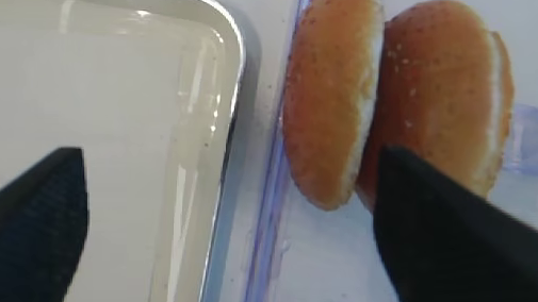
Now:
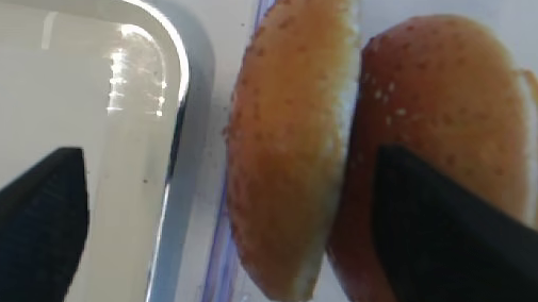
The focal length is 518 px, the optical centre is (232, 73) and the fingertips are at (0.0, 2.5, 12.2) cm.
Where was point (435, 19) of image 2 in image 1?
[433, 1]
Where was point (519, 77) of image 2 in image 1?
[487, 33]
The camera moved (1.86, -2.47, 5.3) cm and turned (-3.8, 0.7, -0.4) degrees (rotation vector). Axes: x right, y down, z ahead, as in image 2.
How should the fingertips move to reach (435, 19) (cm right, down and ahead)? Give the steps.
Same point in image 1: (433, 1)
Lens distortion: small
Without the rotation = (433, 1) rotated by (3.8, -0.7, 0.4) degrees = (429, -33)
Parallax in y = -33 - 19 = -52 px
Pixels from centre = -33 - 73 = -106 px
Depth = (focal length · move down - pixels from centre · move ahead) / parallax = (518 · (-2.47) - (-106) · 5.3) / (-52) = (-1279.46 - (-561.8)) / (-52) = -717.66 / (-52) = 13.8 cm
Right of the camera = (x - centre x) · depth / focal length = (435 - 232) · 13.8 / 518 = 5.4 cm
Down from the camera = (y - centre y) · depth / focal length = (19 - 73) · 13.8 / 518 = -1.4 cm
From the fingertips = (right, down, depth) - fingertips = (5.4, -1.4, 13.8) - (0.0, 2.5, 12.2) = (5.4, -3.9, 1.6) cm
Between the fingers? no
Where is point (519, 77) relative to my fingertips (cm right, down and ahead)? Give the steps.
Same point in image 1: (487, 33)
Lens distortion: small
Without the rotation = (487, 33) rotated by (3.8, -0.7, 0.4) degrees = (481, 0)
Parallax in y = 0 - 77 = -77 px
Pixels from centre = 0 - 73 = -73 px
Depth = (focal length · move down - pixels from centre · move ahead) / parallax = (518 · (-2.47) - (-73) · 5.3) / (-77) = (-1279.46 - (-386.9)) / (-77) = -892.56 / (-77) = 11.6 cm
Right of the camera = (x - centre x) · depth / focal length = (519 - 232) · 11.6 / 518 = 6.4 cm
Down from the camera = (y - centre y) · depth / focal length = (77 - 73) · 11.6 / 518 = 0.1 cm
From the fingertips = (right, down, depth) - fingertips = (6.4, 0.1, 11.6) - (0.0, 2.5, 12.2) = (6.4, -2.4, -0.6) cm
Between the fingers? no
